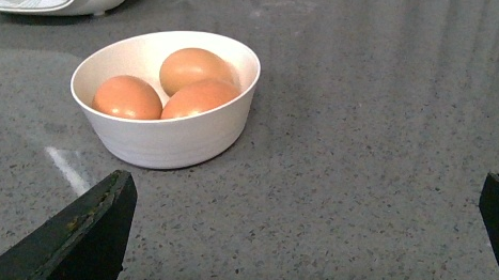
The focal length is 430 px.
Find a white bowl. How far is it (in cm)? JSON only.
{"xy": [187, 141], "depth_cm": 24.1}
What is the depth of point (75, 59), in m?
0.389
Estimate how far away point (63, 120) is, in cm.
30.7
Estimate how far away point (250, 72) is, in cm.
29.4
